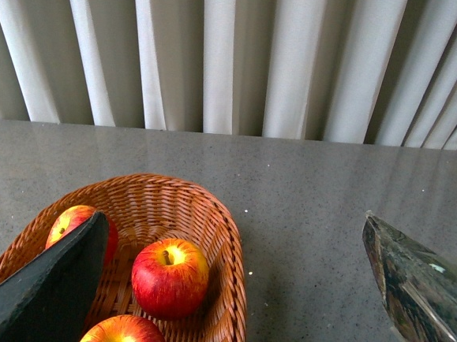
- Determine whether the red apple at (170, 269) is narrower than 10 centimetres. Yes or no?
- yes
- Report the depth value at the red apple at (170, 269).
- approximately 28.0 centimetres
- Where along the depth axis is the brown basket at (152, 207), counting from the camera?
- approximately 43.1 centimetres
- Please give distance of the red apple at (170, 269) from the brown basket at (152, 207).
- approximately 15.9 centimetres
